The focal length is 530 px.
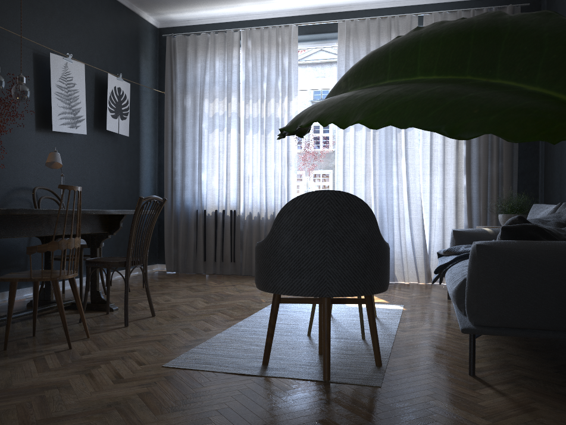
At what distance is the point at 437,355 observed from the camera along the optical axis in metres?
2.64

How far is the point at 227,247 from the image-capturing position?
600 cm

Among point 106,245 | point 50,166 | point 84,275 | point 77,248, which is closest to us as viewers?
point 77,248

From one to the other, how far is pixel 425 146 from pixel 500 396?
3.71 metres

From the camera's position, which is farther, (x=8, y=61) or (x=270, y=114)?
(x=270, y=114)

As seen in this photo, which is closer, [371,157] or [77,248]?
[77,248]

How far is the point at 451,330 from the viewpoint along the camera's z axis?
10.6 feet

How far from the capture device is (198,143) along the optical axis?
20.1ft

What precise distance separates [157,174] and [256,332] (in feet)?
12.5

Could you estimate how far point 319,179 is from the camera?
614 cm

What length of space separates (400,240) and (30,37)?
3882mm

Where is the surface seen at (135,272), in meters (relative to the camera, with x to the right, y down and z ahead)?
(-1.66, 0.68, 5.96)

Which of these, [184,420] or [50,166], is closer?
[184,420]

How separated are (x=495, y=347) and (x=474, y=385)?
0.72 m

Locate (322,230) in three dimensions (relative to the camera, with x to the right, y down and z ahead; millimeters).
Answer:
(165, 75, 2216)

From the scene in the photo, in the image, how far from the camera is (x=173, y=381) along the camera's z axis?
223 centimetres

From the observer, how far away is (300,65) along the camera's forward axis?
6208 mm

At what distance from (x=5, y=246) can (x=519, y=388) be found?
149 inches

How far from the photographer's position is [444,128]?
222 millimetres

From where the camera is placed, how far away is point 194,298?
173 inches

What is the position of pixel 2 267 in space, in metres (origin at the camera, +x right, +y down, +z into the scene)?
(-2.19, 0.43, 4.16)

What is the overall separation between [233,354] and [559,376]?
1506 mm

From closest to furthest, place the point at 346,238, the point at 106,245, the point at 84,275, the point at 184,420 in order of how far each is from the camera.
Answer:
the point at 184,420 < the point at 346,238 < the point at 84,275 < the point at 106,245
